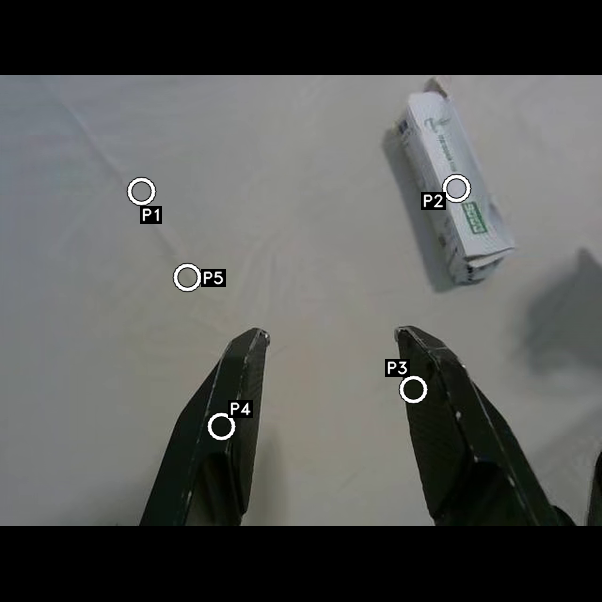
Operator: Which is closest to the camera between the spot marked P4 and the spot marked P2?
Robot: The spot marked P4.
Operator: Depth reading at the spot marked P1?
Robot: Around 0.334 metres.
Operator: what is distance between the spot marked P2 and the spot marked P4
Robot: Around 0.236 metres.
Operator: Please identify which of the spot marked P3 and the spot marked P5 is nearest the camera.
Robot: The spot marked P3.
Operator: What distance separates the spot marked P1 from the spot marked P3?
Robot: Around 0.314 metres.
